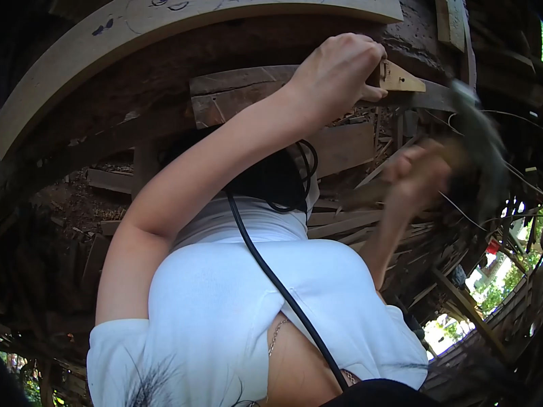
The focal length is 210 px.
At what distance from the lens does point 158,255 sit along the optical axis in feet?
0.578

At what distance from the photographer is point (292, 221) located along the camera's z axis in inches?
12.50

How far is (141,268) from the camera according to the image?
0.534 ft

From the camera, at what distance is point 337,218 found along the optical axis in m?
1.264

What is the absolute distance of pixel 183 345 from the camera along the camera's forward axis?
101 millimetres

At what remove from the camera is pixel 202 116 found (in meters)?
0.168

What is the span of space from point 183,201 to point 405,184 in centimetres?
22.0

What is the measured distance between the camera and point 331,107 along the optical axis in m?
0.153

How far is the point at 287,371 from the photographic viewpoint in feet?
0.378

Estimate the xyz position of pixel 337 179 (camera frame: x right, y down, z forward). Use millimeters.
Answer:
(378, -137, 1146)

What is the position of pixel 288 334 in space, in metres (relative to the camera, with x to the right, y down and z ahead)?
(0.012, 0.105, 0.143)

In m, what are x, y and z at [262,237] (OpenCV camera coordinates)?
(-0.012, 0.042, 0.254)

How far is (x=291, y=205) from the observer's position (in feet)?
1.082

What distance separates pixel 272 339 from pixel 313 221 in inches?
46.11
